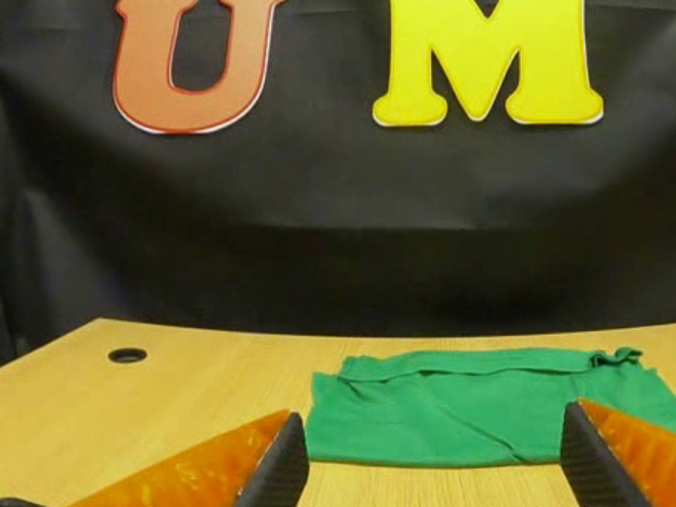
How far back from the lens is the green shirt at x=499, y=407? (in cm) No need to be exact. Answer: 43 cm
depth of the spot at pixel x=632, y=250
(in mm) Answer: 593 mm
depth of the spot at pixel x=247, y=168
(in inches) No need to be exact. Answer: 27 in
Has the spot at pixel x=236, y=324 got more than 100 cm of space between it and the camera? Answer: no
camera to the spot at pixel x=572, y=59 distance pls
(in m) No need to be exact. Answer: 0.55 m
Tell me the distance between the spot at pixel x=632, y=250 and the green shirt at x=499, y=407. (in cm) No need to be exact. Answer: 34 cm
